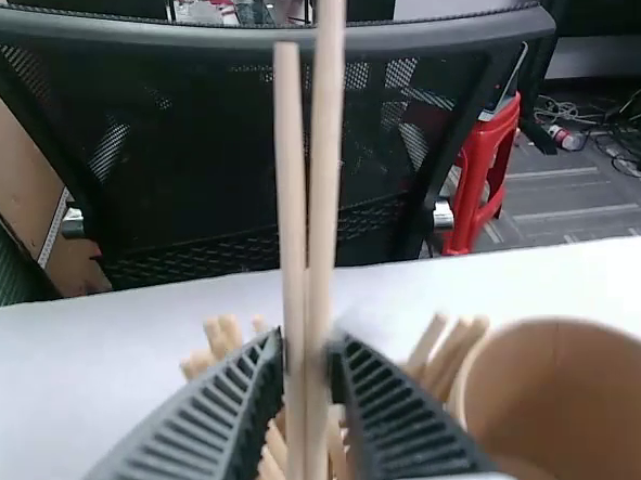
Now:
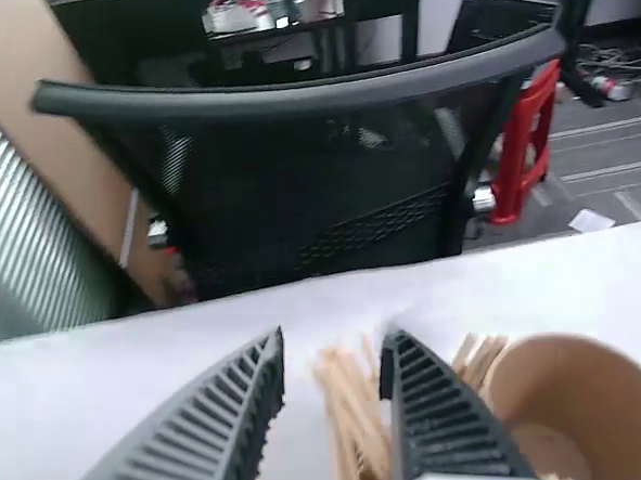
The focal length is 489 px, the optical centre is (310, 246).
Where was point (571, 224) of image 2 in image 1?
hidden
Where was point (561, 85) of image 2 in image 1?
[517, 129]
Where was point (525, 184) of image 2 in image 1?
[479, 218]
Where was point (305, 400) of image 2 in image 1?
hidden
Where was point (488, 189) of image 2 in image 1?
[448, 205]
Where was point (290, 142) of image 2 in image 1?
[231, 110]
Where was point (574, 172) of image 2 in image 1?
[526, 214]
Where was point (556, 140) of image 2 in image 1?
[511, 181]
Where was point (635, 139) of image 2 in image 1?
[585, 187]
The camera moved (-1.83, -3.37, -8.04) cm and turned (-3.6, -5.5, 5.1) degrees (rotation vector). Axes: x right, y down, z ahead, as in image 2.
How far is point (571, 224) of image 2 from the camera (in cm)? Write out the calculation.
Match in image 1: hidden, so can't triangulate
Depth by eye: about 147.2 cm
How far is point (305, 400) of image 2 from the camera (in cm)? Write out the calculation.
Match in image 1: hidden, so can't triangulate
Depth by eye: about 40.1 cm
